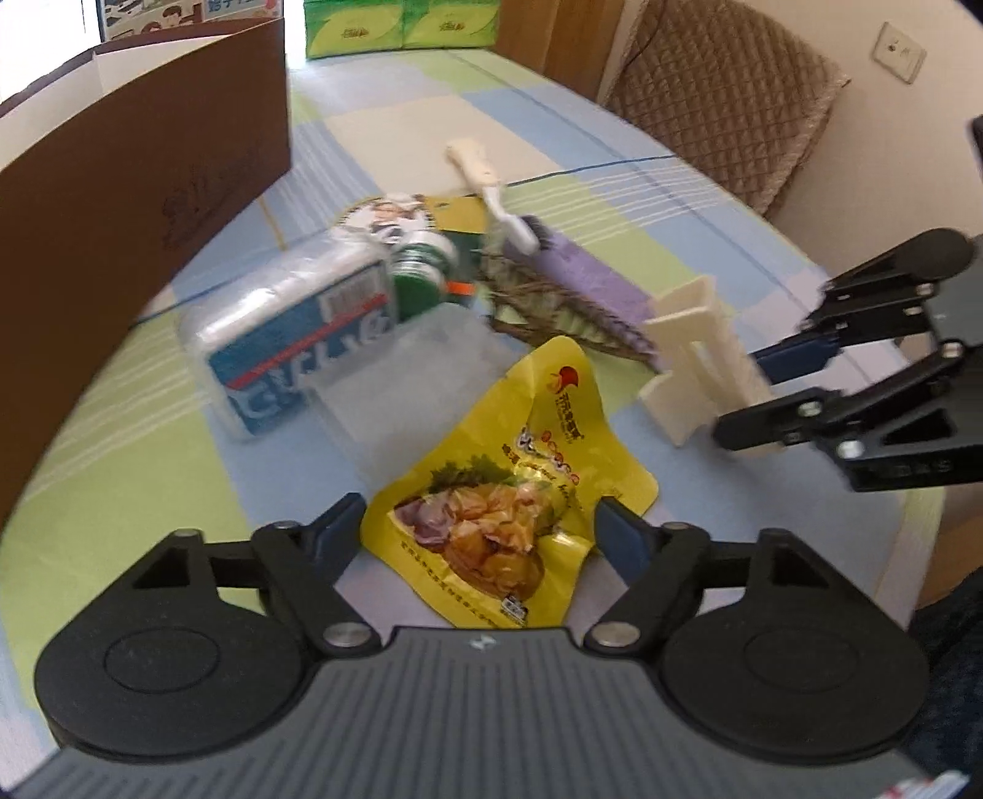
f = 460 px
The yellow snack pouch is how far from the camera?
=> ~0.149 meters
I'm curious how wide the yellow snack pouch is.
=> ~0.063 meters
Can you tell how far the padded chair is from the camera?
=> ~0.602 meters
